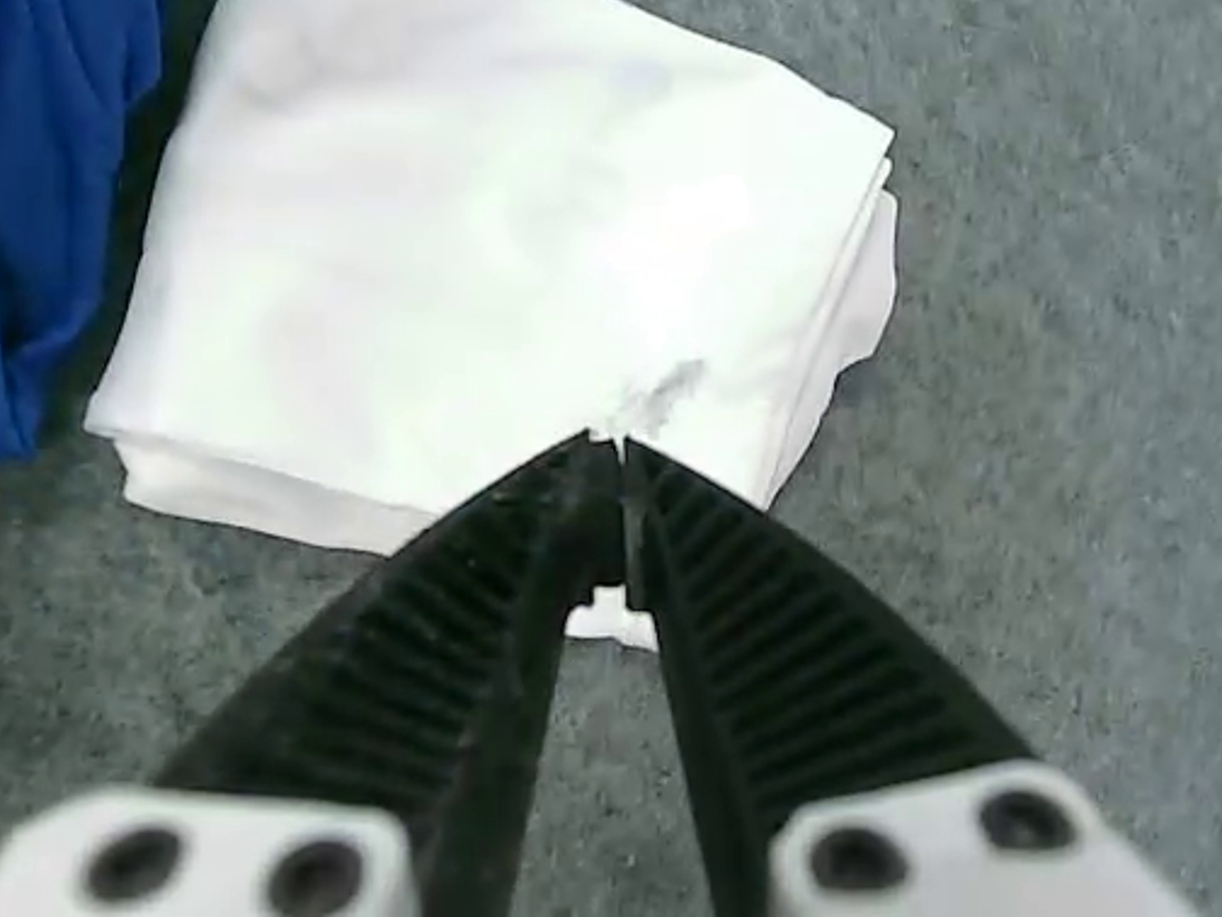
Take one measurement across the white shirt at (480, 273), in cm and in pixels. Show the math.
Real size ~ 16.6 cm
Edges: (165, 160), (826, 398)
Apparent size = sqrt((826 - 165)**2 + (398 - 160)**2) = 703 px
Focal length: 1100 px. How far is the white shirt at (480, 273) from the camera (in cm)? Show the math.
Depth = focal length * real size / apparent size = 1100 * 16.6 / 703 = 26.0 cm
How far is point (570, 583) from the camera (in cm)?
11.9
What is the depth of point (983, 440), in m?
0.340
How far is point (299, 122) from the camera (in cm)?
24.5
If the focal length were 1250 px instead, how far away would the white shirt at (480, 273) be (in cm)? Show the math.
Depth = focal length * real size / apparent size = 1250 * 16.6 / 703 = 29.5 cm
